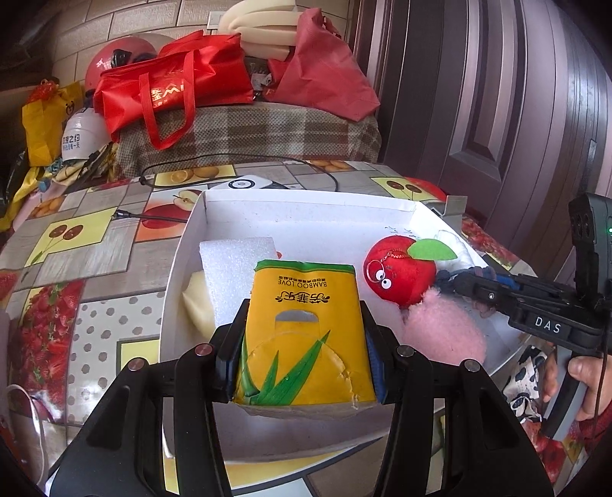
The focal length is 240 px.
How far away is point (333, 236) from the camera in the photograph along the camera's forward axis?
0.274m

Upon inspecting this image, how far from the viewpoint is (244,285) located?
0.133 metres

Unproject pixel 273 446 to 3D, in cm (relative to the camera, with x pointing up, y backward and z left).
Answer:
(-11.0, -9.8, 1.7)

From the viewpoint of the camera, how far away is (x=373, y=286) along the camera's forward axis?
19.2 cm

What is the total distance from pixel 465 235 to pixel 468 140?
0.445 metres

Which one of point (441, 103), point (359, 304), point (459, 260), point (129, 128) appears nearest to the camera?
point (359, 304)

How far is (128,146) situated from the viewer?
0.417 metres

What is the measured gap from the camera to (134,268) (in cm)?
19.5

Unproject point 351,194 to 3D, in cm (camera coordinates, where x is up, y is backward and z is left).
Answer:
(7.0, -28.7, -6.0)

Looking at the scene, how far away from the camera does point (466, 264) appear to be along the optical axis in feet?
0.689

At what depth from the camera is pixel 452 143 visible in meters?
0.605

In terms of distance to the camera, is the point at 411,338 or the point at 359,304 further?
the point at 411,338

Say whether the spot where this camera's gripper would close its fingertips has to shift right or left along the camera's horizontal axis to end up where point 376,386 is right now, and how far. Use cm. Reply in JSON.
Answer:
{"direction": "right", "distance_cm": 2.6}

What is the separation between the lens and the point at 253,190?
25.0cm

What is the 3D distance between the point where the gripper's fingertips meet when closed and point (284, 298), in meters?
0.037

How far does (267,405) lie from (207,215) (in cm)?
22.3

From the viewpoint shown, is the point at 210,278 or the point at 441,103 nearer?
the point at 210,278

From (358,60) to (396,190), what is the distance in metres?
0.585

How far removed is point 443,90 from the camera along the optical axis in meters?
0.557

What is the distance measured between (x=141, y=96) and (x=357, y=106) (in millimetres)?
530

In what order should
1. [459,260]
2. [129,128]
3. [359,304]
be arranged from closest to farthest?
[359,304] → [459,260] → [129,128]

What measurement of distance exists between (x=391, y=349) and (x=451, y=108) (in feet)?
2.733

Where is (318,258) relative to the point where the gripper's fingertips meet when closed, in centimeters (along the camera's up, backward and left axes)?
(2.7, -10.8, -1.5)

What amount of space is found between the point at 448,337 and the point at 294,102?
24.50 inches

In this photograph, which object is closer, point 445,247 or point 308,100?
point 445,247

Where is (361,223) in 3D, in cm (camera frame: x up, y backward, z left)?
(3.6, -30.5, -7.7)

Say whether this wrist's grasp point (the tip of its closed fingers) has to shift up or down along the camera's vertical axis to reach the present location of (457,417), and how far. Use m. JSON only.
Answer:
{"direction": "down", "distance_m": 0.020}
